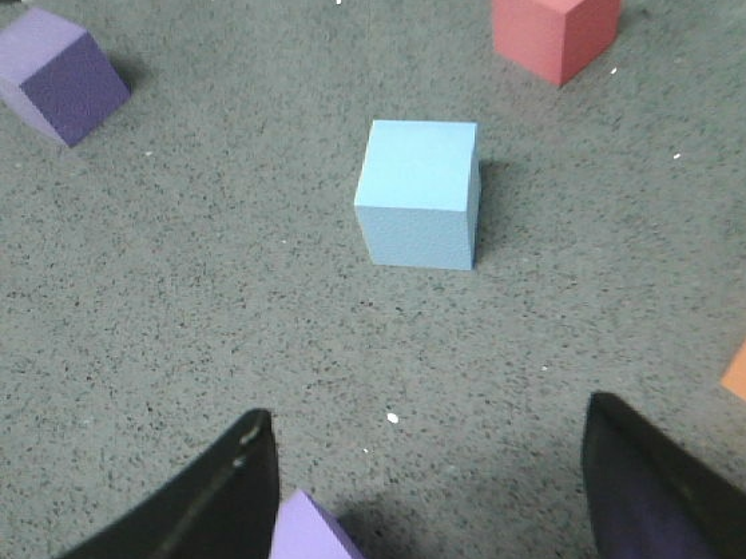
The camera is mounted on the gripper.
Query: After turning the image 90 degrees counterclockwise, is the red cube at (556, 12) below or above the purple cube at (60, 84)? Answer in JSON.
Result: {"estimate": "above"}
Query: Suppose someone at the camera is told the red cube at (556, 12) is leftward of the purple cube at (60, 84). Were they told the truth? Answer in JSON.
Result: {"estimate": "no"}
